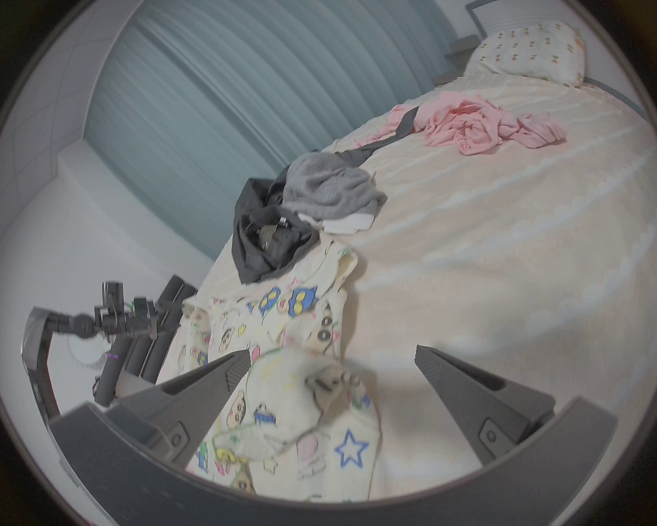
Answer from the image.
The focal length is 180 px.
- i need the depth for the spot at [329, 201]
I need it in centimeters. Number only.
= 25.4
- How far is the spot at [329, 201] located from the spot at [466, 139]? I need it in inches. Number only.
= 9.9
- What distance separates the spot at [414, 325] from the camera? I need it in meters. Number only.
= 0.123
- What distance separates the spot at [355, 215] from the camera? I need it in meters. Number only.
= 0.240
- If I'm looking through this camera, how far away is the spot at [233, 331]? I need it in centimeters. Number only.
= 28.0
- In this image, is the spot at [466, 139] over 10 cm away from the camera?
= Yes.
